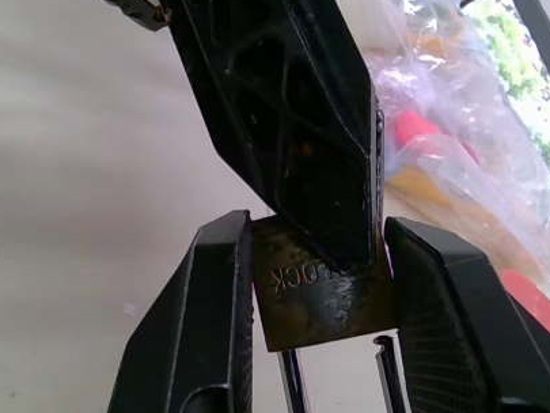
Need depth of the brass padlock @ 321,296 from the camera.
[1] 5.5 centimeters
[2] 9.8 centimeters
[2] 9.8 centimeters
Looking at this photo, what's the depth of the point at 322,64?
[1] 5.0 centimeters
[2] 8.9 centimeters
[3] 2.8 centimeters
[2] 8.9 centimeters
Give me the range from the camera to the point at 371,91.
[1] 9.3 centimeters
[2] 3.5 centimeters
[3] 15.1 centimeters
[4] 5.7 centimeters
[1] 9.3 centimeters
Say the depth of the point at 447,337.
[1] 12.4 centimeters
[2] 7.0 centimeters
[2] 7.0 centimeters
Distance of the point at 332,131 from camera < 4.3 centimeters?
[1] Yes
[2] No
[2] No
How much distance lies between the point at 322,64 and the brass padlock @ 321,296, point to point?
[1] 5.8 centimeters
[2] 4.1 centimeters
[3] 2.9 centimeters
[2] 4.1 centimeters
